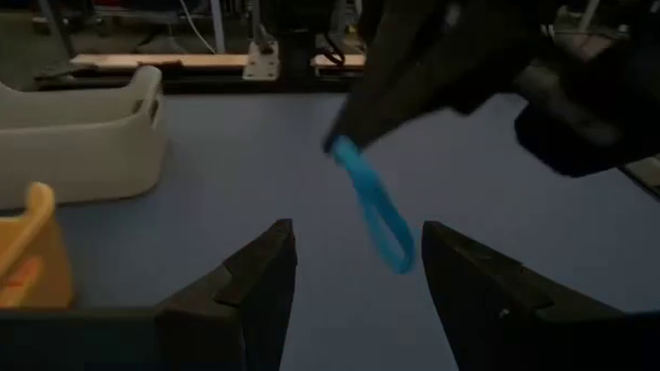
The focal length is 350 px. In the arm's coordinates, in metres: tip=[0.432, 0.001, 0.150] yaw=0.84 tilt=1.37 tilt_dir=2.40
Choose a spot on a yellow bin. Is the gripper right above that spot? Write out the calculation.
Yellow bin: pixel (24, 260)
Spot straight below the gripper: below the picture
Error right in the picture: about -0.172 m
Error up in the picture: about 0.051 m
Picture right, in the arm's axes = (cos(yaw), sin(yaw)) = (cos(0.84), sin(0.84)) = (0.667, 0.745)
Picture up, in the arm's axes = (-sin(yaw), cos(yaw)) = (-0.745, 0.667)
Move = error right * picture right + error up * picture up = -0.172 * (0.667, 0.745) + 0.051 * (-0.745, 0.667) = (-0.153, -0.094) m
Goal = tip + move = (0.432, 0.001) + (-0.153, -0.094) = (0.279, -0.093) m
Distance to move = sqrt((-0.153)^2 + (-0.094)^2) = 0.180 m
Lined up (within 0.02 m)? 0.180 >= 0.02, so no
